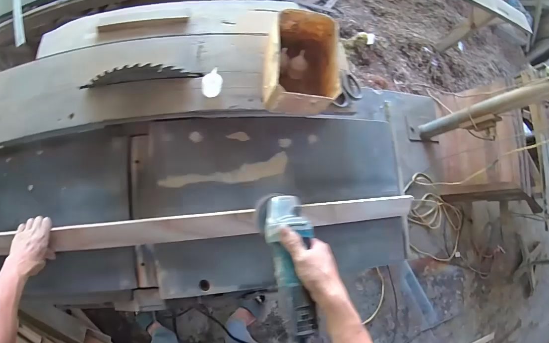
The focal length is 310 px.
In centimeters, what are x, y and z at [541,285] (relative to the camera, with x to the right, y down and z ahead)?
(249.2, 99.1, 188.3)

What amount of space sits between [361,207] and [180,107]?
45.5cm

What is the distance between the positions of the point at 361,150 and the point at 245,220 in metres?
0.333

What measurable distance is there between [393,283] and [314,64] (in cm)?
133.5

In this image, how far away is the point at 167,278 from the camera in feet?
1.828

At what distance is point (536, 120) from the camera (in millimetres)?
1183

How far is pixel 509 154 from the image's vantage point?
50.39 inches

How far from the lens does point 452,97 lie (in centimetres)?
171.3

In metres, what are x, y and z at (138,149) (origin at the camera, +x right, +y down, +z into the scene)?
(-0.281, -0.052, 0.587)

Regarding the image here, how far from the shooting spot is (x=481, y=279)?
1.670 metres

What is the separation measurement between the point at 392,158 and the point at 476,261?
1.536m

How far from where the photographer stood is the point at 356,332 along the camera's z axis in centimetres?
40.1

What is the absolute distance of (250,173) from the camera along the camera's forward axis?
635 millimetres

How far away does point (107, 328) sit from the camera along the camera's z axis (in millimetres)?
1203

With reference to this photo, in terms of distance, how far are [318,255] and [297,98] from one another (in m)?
0.275

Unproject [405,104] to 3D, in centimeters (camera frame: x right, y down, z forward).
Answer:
(81.4, -44.5, 177.8)

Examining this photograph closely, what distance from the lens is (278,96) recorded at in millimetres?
524
